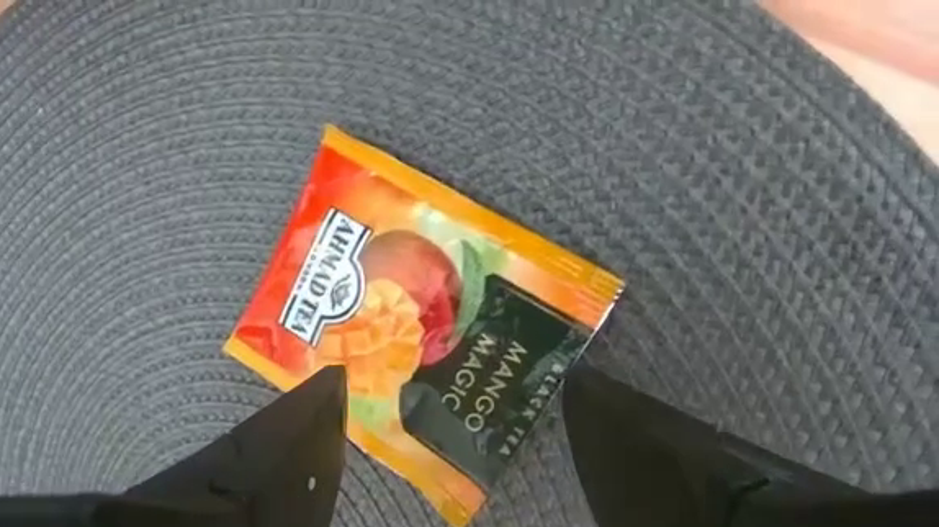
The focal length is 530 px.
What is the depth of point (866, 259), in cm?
9.7
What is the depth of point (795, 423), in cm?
10.2
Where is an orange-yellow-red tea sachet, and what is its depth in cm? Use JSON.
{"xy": [417, 293], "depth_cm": 12.0}
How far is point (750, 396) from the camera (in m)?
0.104
